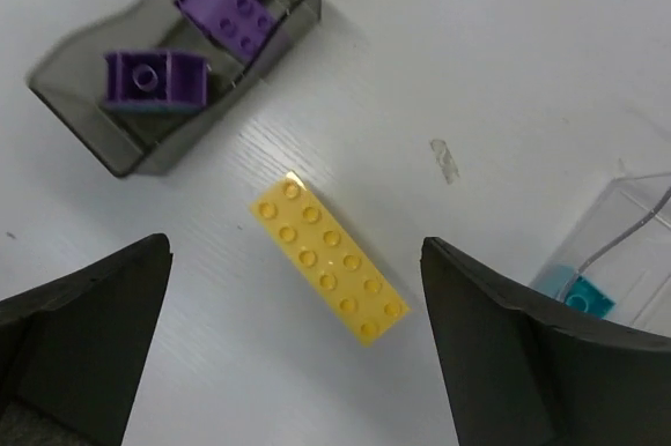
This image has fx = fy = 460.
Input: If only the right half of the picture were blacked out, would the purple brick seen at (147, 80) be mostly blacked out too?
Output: no
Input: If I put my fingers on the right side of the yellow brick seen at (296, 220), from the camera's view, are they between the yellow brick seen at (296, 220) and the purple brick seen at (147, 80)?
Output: no
